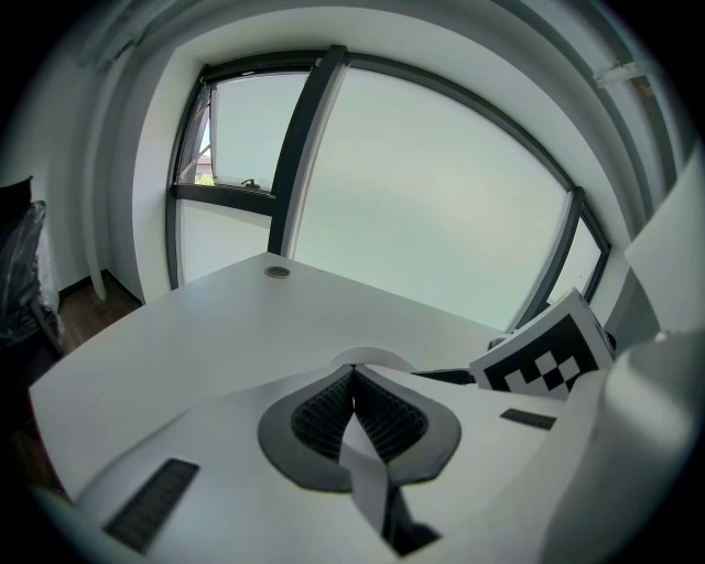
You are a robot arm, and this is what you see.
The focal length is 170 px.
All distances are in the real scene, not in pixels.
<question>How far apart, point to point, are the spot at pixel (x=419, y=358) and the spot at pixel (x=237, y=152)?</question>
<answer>1433 millimetres.</answer>
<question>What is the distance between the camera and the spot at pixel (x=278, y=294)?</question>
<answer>314 millimetres.</answer>
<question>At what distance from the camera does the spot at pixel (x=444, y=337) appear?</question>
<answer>354 millimetres.</answer>
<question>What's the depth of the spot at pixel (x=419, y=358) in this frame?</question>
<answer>268 millimetres.</answer>
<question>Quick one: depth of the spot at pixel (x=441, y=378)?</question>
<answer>163 millimetres.</answer>
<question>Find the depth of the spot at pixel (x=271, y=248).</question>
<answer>755 millimetres.</answer>
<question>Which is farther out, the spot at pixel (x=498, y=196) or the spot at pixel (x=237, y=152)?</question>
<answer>The spot at pixel (x=237, y=152).</answer>
